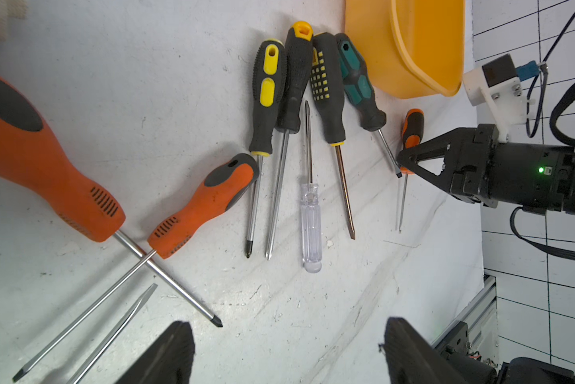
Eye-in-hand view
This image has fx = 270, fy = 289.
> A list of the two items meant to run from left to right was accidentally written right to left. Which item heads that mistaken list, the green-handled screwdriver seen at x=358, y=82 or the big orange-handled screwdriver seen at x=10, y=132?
the green-handled screwdriver
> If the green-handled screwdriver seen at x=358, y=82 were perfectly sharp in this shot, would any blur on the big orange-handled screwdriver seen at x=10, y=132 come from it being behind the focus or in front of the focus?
in front of the focus
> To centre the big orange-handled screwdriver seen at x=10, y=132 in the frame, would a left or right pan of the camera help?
left
